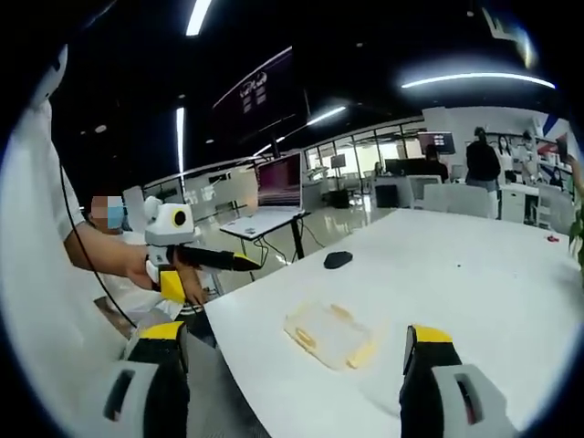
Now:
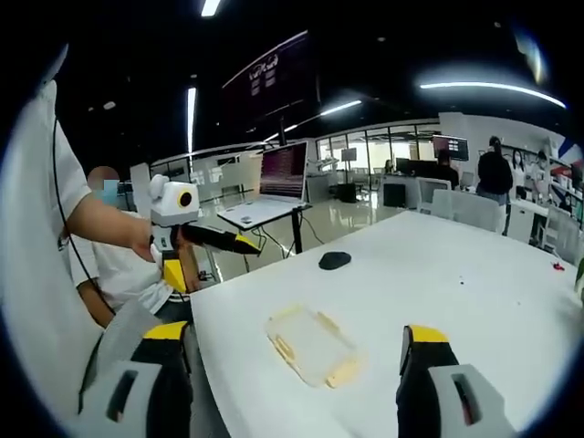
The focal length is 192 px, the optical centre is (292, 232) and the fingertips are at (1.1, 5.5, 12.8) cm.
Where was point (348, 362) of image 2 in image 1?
[365, 344]
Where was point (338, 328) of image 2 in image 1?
[351, 317]
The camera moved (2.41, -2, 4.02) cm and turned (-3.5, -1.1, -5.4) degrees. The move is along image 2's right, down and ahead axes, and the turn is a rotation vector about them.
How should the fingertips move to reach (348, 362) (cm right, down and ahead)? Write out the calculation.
Match in image 1: (365, 344)
Lens distortion: too large to triangulate
Depth ~ 25.7 cm
Right of the camera ~ 9.3 cm
Down from the camera ~ 21.4 cm
From the fingertips = (right, down, depth) - fingertips = (9.3, 21.4, 25.7) - (1.1, 5.5, 12.8) = (8.2, 15.9, 12.9) cm
Is that point where the fingertips would close? no
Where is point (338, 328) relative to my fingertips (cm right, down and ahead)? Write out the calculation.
Match in image 1: (351, 317)
Lens distortion: too large to triangulate
Depth ~ 32.8 cm
Right of the camera ~ 8.6 cm
Down from the camera ~ 18.3 cm
From the fingertips = (right, down, depth) - fingertips = (8.6, 18.3, 32.8) - (1.1, 5.5, 12.8) = (7.5, 12.8, 20.0) cm
Is that point where the fingertips would close? no
